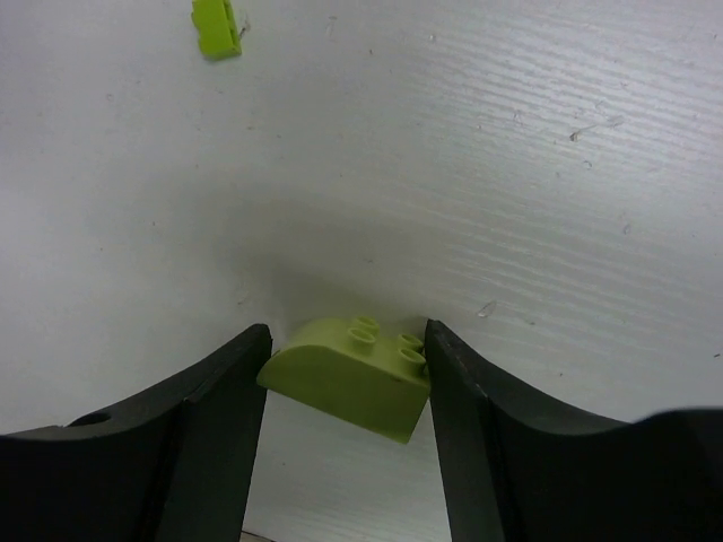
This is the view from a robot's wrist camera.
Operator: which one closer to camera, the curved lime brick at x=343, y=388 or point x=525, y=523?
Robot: Going with point x=525, y=523.
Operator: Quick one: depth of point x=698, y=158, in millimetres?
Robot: It's about 133 millimetres away.
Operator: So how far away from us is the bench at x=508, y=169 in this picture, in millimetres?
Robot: 141 millimetres from the camera.
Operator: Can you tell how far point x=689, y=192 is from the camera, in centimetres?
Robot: Point x=689, y=192 sits about 13.5 centimetres away.
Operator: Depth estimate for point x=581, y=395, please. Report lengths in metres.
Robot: The camera is 0.152 metres from point x=581, y=395.
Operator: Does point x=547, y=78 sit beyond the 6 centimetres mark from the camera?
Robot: yes
